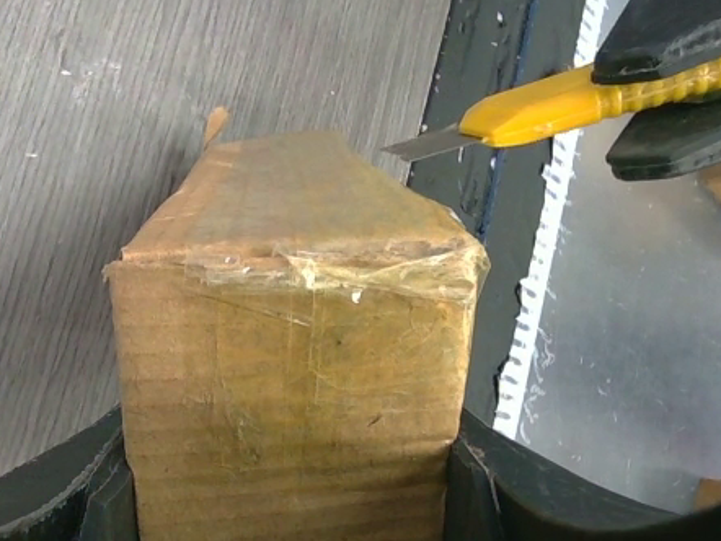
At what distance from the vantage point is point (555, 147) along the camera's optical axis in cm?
42.2

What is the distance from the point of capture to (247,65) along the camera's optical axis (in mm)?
286

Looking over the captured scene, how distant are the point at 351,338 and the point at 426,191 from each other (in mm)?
268

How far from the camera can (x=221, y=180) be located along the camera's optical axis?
0.140 metres

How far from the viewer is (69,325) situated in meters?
0.235

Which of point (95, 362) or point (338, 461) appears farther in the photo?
point (95, 362)

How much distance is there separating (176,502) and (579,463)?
0.393 meters

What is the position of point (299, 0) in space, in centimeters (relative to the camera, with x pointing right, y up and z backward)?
(-2.9, 12.5, -30.5)

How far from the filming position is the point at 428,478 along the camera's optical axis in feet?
0.328

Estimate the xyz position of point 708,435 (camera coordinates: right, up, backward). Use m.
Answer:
(0.291, -0.139, -0.548)

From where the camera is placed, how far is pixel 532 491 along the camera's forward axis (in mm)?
81

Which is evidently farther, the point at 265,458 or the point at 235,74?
the point at 235,74

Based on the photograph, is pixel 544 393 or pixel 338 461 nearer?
pixel 338 461

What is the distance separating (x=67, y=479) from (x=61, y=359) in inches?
6.61

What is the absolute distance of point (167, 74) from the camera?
0.263 metres

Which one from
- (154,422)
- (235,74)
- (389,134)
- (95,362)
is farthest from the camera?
(389,134)

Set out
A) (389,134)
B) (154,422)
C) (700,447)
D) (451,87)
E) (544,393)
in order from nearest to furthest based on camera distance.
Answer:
(154,422), (389,134), (451,87), (544,393), (700,447)

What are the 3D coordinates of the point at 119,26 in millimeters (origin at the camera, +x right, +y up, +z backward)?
(-95, 96, -251)

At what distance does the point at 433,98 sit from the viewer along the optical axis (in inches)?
14.06

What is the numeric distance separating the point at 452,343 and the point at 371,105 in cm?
25.3

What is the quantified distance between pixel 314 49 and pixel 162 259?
0.247 metres

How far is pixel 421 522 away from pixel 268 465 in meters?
0.027

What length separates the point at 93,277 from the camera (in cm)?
24.1
